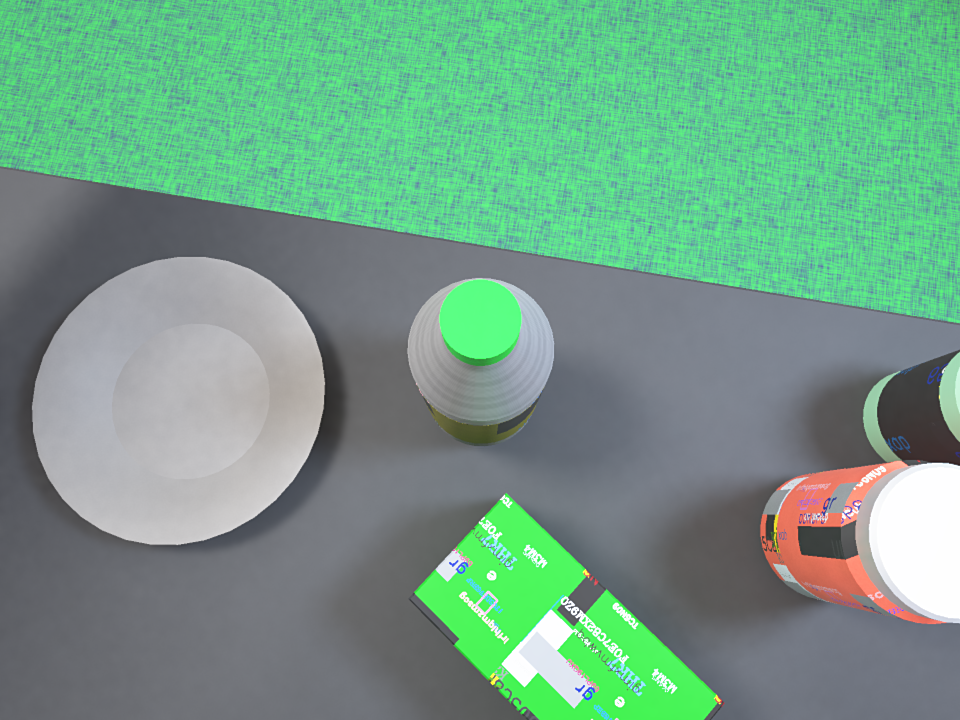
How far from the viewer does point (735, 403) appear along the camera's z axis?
1.366 ft

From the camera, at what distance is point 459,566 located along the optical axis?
32.7cm

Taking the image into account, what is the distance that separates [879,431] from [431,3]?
1.203 meters

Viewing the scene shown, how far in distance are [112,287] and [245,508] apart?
0.147 meters

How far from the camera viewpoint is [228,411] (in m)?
0.413

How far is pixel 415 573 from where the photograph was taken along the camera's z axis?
397 millimetres

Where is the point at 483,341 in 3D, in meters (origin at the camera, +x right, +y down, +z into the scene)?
(0.001, -0.007, 0.267)

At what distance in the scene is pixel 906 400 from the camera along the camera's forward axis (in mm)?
372

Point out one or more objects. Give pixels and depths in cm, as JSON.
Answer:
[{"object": "bottle", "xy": [481, 359], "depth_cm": 26.7}, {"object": "box", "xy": [553, 630], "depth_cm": 32.1}]

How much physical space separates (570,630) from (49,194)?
1.285 feet

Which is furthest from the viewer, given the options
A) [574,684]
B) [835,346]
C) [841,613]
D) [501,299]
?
[835,346]

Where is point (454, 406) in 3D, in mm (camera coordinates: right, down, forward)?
(-11, 19, 304)

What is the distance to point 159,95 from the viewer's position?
130.0 cm

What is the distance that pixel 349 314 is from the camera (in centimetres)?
42.9

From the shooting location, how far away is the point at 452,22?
132.9 cm

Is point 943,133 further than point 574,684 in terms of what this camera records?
Yes

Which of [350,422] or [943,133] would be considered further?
[943,133]

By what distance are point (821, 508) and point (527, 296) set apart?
0.163 m
